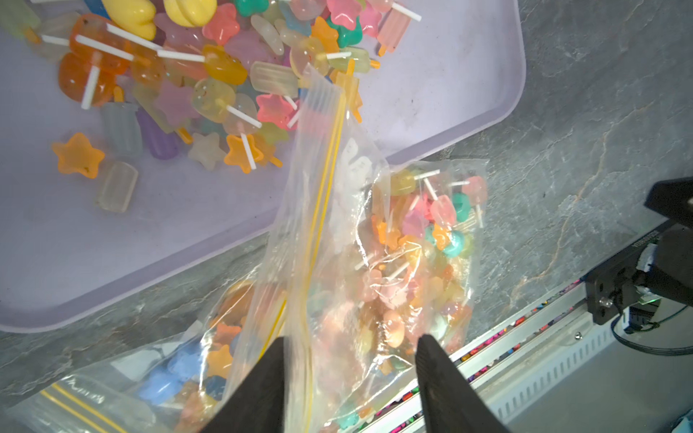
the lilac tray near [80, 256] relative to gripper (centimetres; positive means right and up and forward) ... [-15.7, 0.3, 5.4]
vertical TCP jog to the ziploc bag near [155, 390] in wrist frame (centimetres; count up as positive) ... -7.8
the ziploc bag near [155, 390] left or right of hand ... left
